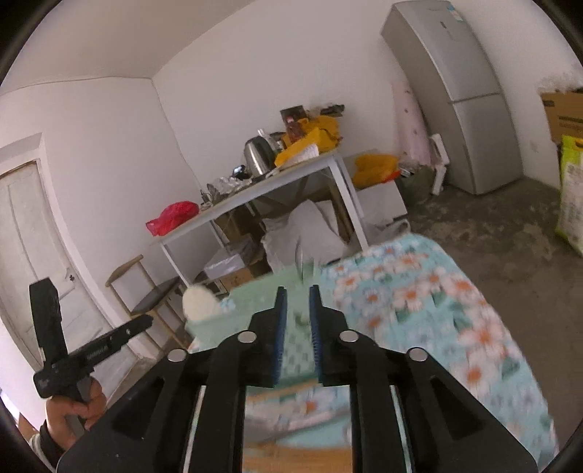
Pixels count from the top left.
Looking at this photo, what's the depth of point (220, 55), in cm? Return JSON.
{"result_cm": 165.9}
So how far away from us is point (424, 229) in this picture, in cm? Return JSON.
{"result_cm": 133.1}
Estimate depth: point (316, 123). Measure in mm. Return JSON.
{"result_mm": 1501}
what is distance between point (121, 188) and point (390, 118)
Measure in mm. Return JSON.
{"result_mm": 2433}
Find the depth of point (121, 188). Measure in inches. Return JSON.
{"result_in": 56.0}
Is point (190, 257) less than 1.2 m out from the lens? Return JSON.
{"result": false}
